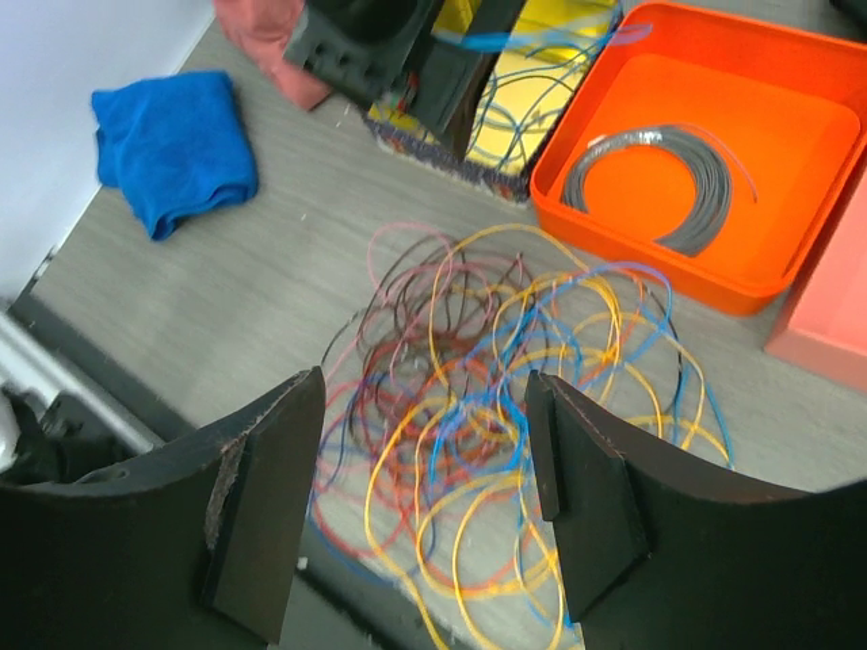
Moving straight along its axis, the tool tip reaches the level of the grey coil at (702, 224) after 22.5 centimeters.
To grasp the grey coil at (702, 224), the jaws have to slide right.
